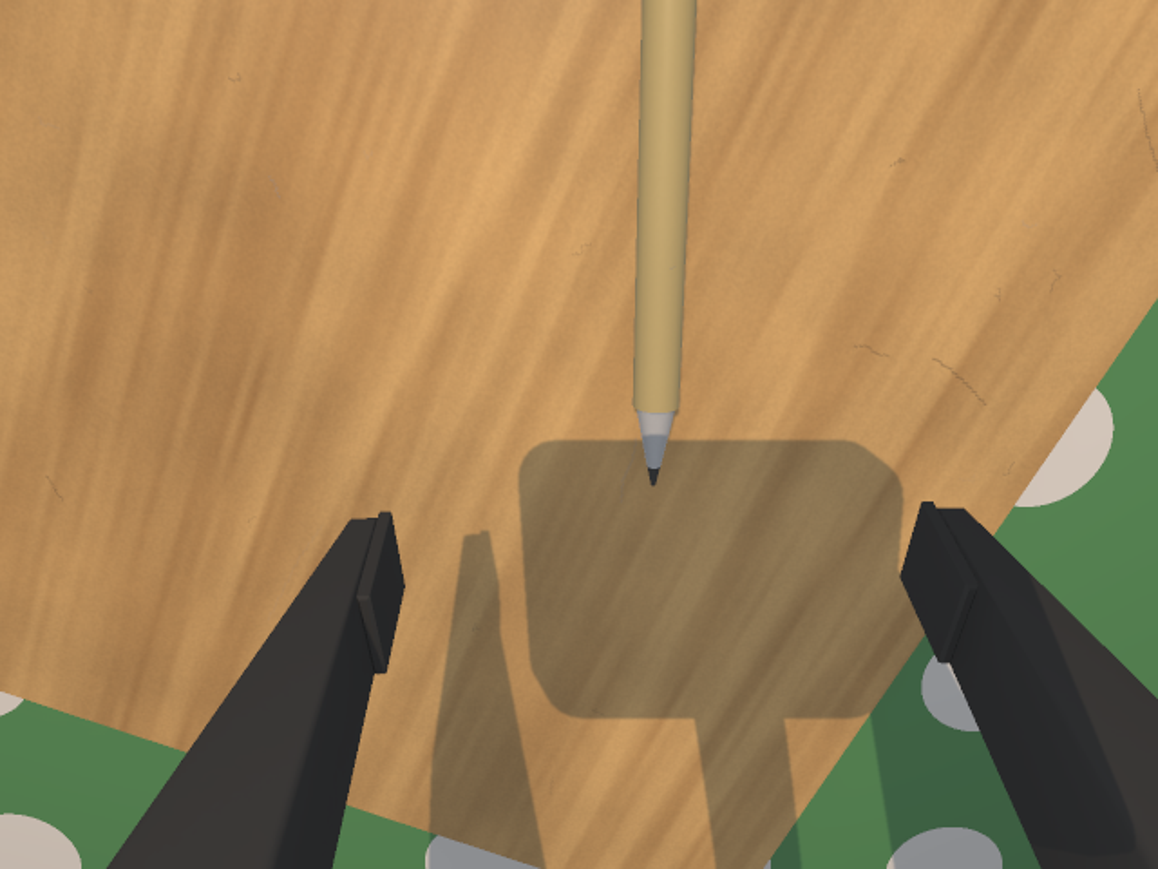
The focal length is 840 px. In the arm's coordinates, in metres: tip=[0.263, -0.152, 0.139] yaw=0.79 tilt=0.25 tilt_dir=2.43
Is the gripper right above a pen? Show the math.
Pen: at (661, 216)
Spot straight below the gripper: (632, 406)
Offset right in the image ≈ 0.004 m
Offset up in the image ≈ 0.036 m
Image right, in the arm's axes = (cos(yaw), sin(yaw)) = (cos(0.79), sin(0.79)) = (0.704, 0.710)
Image up, in the arm's axes = (-sin(yaw), cos(yaw)) = (-0.710, 0.704)
Move = offset right × image right + offset up × image up = 0.004 × (0.704, 0.710) + 0.036 × (-0.710, 0.704) = (-0.023, 0.028) m
New position = tip + move = (0.263, -0.152) + (-0.023, 0.028) = (0.240, -0.124) m
Distance to move = √((-0.023)² + 0.028²) = 0.036 m
Lined up (within 0.02 m)? 0.036 ≥ 0.02, so no
